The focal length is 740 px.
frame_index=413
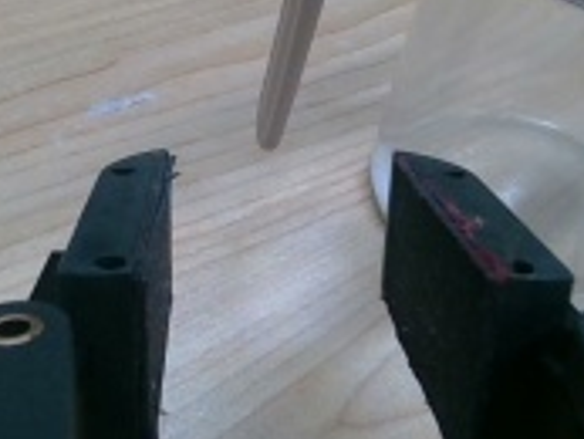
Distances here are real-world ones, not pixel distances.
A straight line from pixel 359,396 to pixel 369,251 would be 1.6in long.
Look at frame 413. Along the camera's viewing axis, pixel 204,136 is 7.9in out.
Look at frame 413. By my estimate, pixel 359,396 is 6.0in from the camera.
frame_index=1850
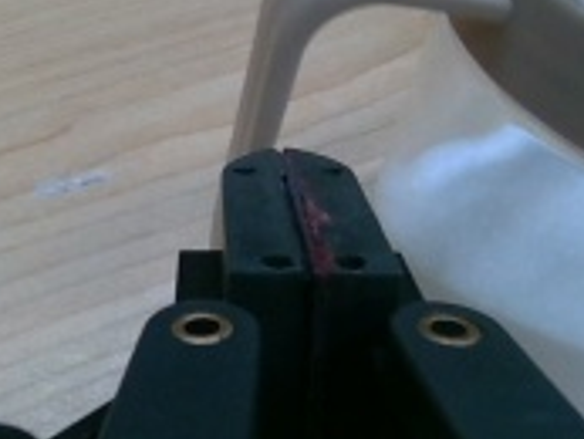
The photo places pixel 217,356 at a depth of 2.7in.
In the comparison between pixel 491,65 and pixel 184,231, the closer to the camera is pixel 491,65.
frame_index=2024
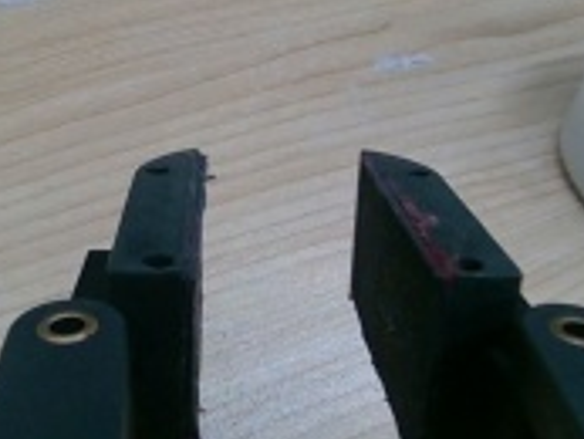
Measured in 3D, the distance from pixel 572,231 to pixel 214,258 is 3.6in.
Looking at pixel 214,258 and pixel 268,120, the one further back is pixel 268,120.
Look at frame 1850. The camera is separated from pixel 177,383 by 2.6in.
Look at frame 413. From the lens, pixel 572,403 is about 2.8in away.
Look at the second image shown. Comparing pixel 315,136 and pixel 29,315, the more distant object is pixel 315,136.
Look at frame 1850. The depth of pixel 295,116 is 8.2in.
